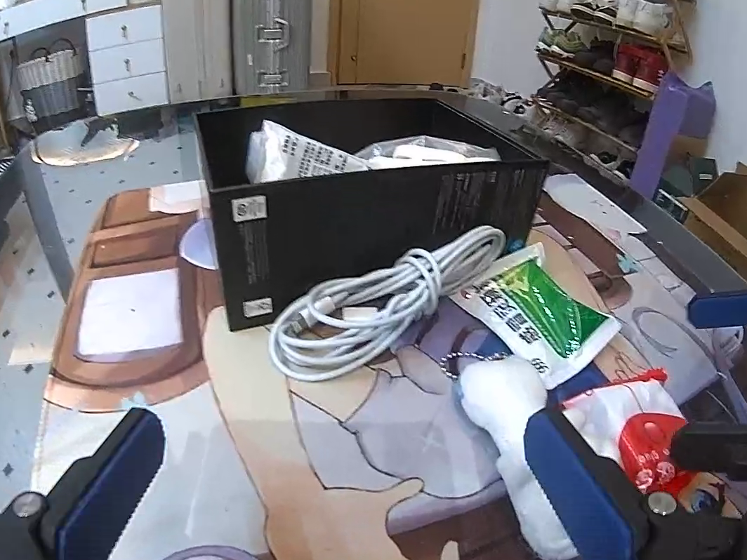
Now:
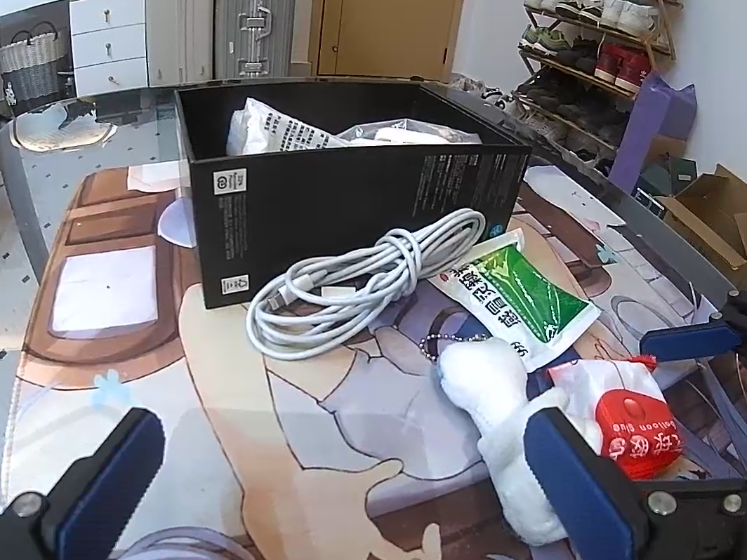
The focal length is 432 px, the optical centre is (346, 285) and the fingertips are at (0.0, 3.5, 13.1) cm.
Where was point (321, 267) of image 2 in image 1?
[343, 288]
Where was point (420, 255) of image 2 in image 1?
[440, 274]
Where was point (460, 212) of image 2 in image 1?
[479, 229]
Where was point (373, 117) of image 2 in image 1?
[391, 134]
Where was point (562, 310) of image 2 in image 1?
[582, 324]
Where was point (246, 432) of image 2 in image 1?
[269, 453]
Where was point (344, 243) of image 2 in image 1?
[364, 264]
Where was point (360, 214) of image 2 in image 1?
[380, 234]
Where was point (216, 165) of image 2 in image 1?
[235, 192]
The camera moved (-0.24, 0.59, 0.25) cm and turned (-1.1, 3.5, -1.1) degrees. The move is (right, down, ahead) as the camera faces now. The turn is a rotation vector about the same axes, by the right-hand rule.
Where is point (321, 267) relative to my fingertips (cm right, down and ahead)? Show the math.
Same point in image 1: (343, 288)
Lens distortion: too large to triangulate
Estimated depth ≈ 19.0 cm
Right of the camera = (x - centre x) * depth / focal length = (321 - 346) * 19.0 / 432 = -1.1 cm
Down from the camera = (y - centre y) * depth / focal length = (267 - 285) * 19.0 / 432 = -0.8 cm
From the fingertips = (right, down, depth) - fingertips = (-1.1, -0.8, 19.0) - (0.0, 3.5, 13.1) = (-1.1, -4.3, 5.9) cm
Between the fingers? no
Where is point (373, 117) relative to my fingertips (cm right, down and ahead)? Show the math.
Same point in image 1: (391, 134)
Lens distortion: small
With the camera's turn undone = (391, 134) rotated by (1.1, -3.5, 1.1) degrees = (368, 126)
Shift in y = 126 - 117 = 9 px, too small to triangulate
Estimated depth ≈ 29.3 cm
Right of the camera ≈ 2.0 cm
Down from the camera ≈ -12.1 cm
From the fingertips = (right, down, depth) - fingertips = (2.0, -12.1, 29.3) - (0.0, 3.5, 13.1) = (2.0, -15.6, 16.2) cm
Between the fingers? no
